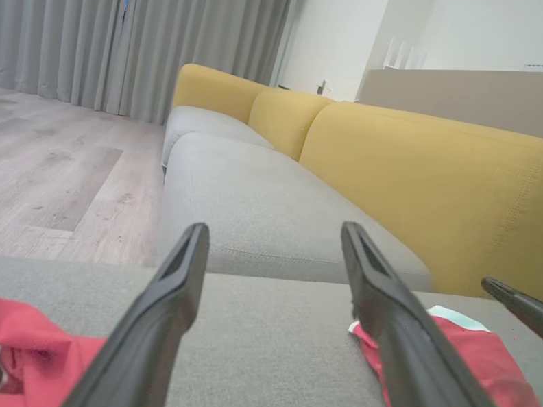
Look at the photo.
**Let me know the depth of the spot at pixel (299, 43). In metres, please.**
2.881 metres

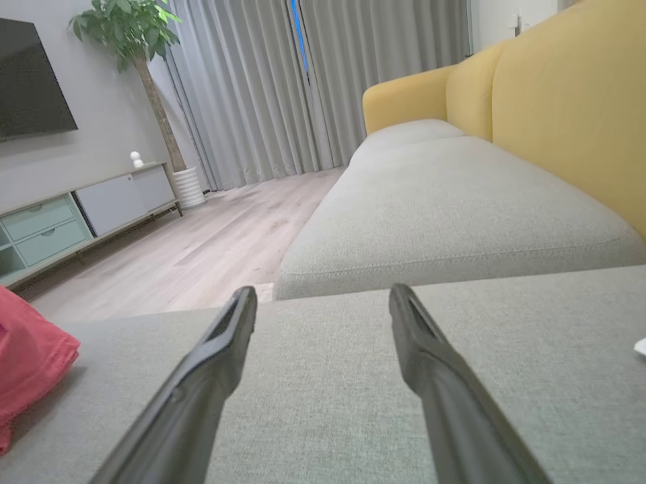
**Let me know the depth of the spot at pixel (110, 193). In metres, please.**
2.238 metres

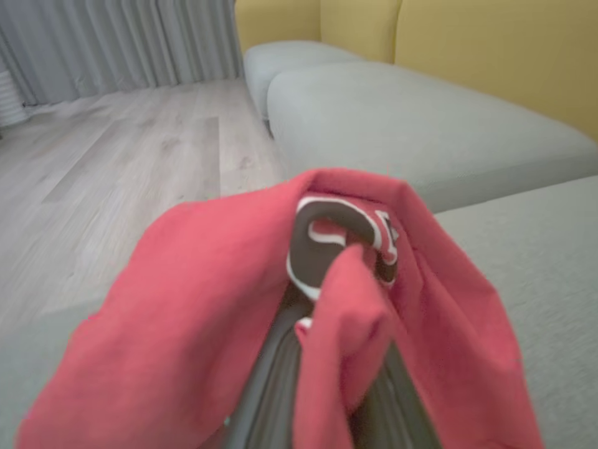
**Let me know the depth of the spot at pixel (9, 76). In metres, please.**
2.236 metres

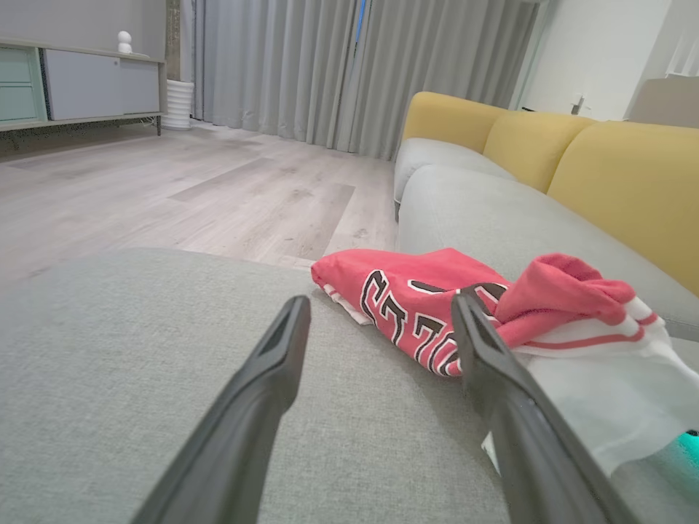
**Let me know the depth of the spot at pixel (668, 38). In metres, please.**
1.368 metres

